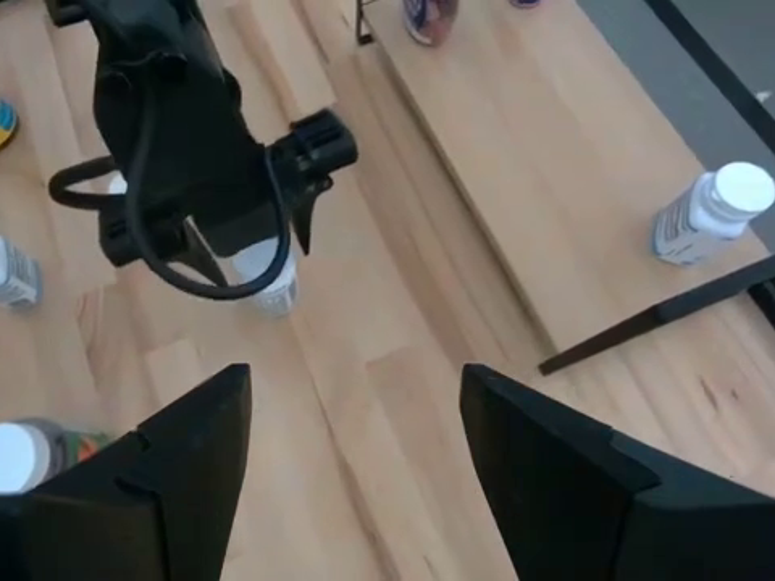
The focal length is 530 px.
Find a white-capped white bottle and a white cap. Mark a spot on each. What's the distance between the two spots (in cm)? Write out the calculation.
White-capped white bottle: pixel (730, 194), depth: about 35.5 cm
White cap: pixel (10, 451), depth: about 34.3 cm
Offset across the image: about 51.5 cm
Depth offset = 35.5 - 34.3 = 1.2 cm
Straight-line distance = sqrt(offset across the image^2 + depth offset^2) = sqrt(51.5^2 + 1.2^2) = 51.5 cm
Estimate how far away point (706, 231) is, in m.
0.38
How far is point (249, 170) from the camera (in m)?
0.27
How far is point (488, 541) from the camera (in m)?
0.41
